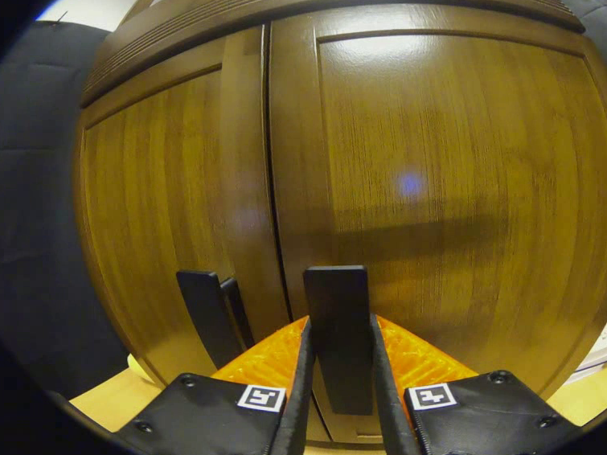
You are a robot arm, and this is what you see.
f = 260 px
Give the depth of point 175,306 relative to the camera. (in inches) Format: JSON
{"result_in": 8.1}

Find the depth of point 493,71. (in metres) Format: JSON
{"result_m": 0.095}

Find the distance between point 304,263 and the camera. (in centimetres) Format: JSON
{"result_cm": 15.6}

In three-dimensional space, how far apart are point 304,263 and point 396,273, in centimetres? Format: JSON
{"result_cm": 5.6}

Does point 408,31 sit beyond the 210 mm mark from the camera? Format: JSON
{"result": false}

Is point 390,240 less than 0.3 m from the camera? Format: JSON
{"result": true}

